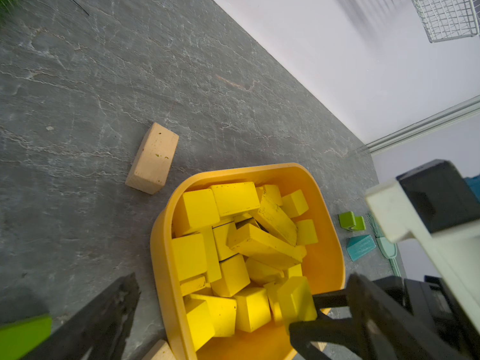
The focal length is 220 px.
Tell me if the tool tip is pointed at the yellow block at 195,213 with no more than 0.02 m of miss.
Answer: nope
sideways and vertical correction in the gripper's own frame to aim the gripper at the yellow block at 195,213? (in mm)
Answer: left 33 mm, down 27 mm
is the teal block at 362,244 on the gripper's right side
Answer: yep
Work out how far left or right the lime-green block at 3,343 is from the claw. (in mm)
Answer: left 125 mm
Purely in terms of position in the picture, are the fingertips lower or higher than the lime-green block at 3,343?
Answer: higher
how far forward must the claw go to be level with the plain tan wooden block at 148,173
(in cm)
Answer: 11.4 cm
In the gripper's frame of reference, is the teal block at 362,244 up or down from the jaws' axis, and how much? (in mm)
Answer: down 245 mm
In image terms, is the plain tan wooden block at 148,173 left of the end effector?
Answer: yep
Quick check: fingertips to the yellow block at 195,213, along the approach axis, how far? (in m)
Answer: 0.082 m
